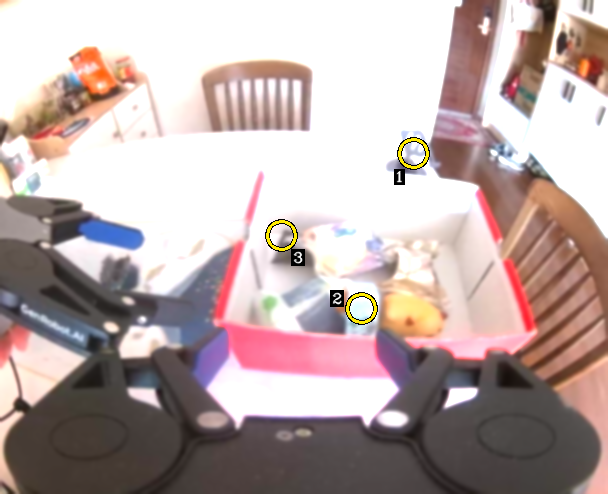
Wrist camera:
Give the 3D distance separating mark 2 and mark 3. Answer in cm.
15.4 centimeters

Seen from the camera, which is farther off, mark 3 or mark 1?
mark 1

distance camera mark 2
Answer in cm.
27.2 centimeters

